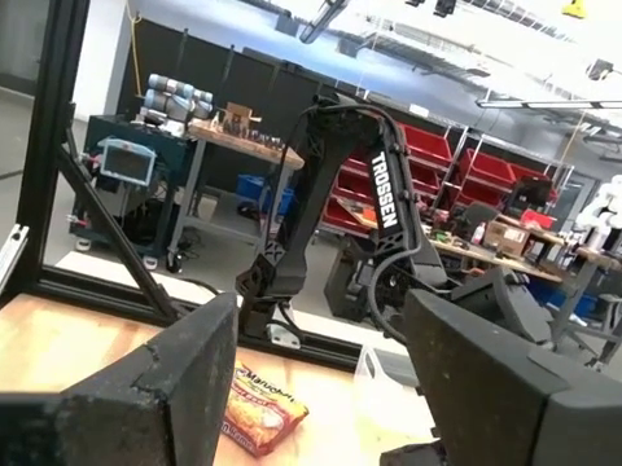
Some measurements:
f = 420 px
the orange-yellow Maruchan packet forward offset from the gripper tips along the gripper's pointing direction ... 289 millimeters
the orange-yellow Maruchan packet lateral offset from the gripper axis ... left: 28 millimeters
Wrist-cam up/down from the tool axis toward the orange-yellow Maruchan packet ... down
